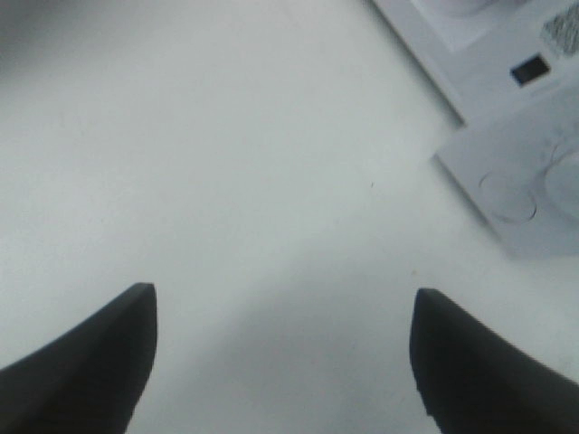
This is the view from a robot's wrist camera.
depth reading for the spot at (210, 267) (centimeters) = 25.2
closest to lens, the spot at (256, 232) or the spot at (475, 26) = spot at (475, 26)
the spot at (213, 132) distance from viewpoint (centimeters) = 26.8
the spot at (222, 384) depth estimate (centimeters) = 24.2
the spot at (210, 267) → the spot at (222, 384) length (centimeters) = 6.2
distance from camera to the spot at (270, 309) (centimeters) = 25.6
viewer distance to the spot at (394, 415) (centimeters) = 26.3
